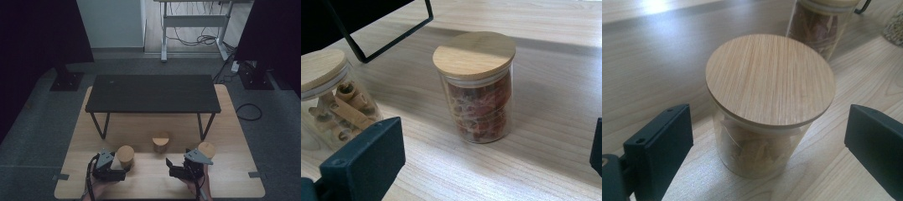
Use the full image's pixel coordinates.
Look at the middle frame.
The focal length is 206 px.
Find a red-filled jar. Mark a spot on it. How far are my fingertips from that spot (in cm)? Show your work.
Where the fingertips would meet: at (494, 129), depth ≈ 11.2 cm
Red-filled jar: at (479, 87), depth ≈ 15.0 cm
Ahead = object depth - fingertip depth = 15.0 - 11.2 = 3.8 cm
Right of the fingertips ≈ -0.8 cm
Down from the fingertips ≈ -2.8 cm
Straight-line distance = √(ahead² + right² + down²) = √(3.8² + (-0.8)² + (-2.8)²) = 4.8 cm
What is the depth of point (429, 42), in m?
0.36
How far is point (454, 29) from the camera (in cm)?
39.5
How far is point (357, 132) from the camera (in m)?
0.20
